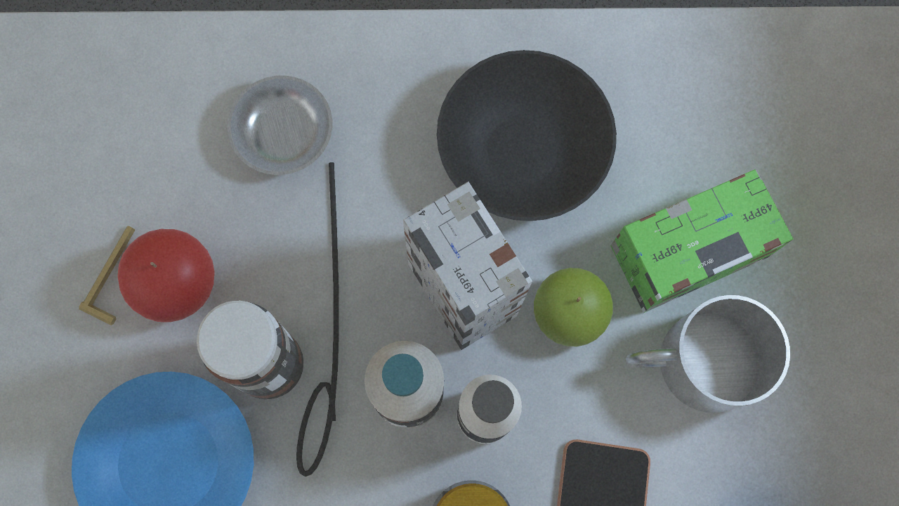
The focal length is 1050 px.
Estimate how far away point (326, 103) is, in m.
0.924
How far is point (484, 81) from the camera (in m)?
0.926
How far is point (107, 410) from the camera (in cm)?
86.9
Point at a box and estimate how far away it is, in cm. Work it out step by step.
Location: (700, 240)
Edge pixels: (624, 273), (776, 206)
Size in the image = sqrt((776 - 624)**2 + (273 - 206)**2) = 166 px
True size ~ 13.6 cm
Depth = focal length * true size / size in the image = 1050 * 13.6 / 166 = 86.0 cm
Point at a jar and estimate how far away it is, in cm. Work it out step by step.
Location: (249, 350)
Edge pixels: (221, 379), (278, 322)
Size in the image = sqrt((278 - 221)**2 + (379 - 322)**2) = 81 px
True size ~ 5.9 cm
Depth = focal length * true size / size in the image = 1050 * 5.9 / 81 = 76.5 cm
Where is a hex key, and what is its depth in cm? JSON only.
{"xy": [102, 279], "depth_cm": 90.5}
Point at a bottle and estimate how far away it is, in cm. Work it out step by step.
Location: (488, 408)
Edge pixels: (466, 386), (510, 430)
Size in the image = sqrt((510 - 466)**2 + (430 - 386)**2) = 62 px
True size ~ 4.6 cm
Depth = focal length * true size / size in the image = 1050 * 4.6 / 62 = 77.9 cm
